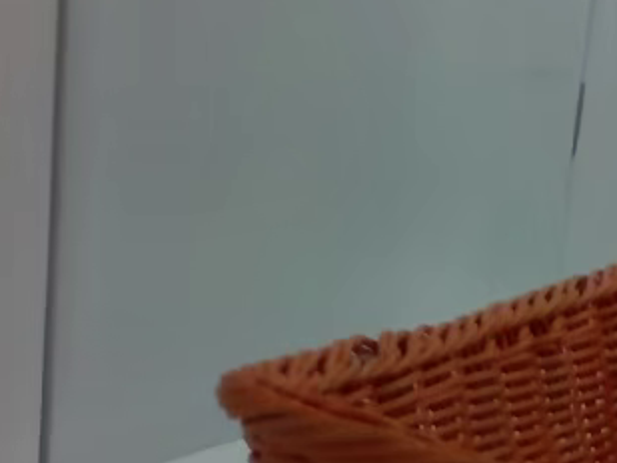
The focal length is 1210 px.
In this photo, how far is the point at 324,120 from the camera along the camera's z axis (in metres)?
0.541

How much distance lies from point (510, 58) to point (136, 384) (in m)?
0.278

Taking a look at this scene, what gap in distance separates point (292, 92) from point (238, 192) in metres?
0.049

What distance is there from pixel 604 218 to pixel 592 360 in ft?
1.023

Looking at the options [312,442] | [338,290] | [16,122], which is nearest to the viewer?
[312,442]

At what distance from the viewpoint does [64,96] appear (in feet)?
1.415

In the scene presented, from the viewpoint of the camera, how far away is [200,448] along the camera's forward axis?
0.535 meters

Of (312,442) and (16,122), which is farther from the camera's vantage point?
(16,122)

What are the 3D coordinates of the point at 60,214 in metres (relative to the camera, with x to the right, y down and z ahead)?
(-0.090, -0.006, 0.442)

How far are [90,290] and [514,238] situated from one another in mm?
309

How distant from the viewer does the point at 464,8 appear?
0.599 m

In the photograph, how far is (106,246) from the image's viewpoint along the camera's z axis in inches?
18.23

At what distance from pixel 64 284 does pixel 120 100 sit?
71 millimetres

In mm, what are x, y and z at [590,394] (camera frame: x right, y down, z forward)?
(110, 64, 476)

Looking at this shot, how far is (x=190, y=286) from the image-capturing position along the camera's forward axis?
503 mm

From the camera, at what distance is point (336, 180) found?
560mm

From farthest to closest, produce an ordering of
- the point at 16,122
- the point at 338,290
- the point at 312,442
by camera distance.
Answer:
1. the point at 338,290
2. the point at 16,122
3. the point at 312,442

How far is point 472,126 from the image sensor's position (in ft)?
2.080

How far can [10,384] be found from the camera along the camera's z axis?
0.442 meters

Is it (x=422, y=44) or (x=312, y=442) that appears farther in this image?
(x=422, y=44)

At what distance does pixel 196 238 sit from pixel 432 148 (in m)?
0.162

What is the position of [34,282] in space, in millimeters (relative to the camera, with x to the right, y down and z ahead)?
(-99, 19, 441)

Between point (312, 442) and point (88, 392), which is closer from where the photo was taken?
point (312, 442)
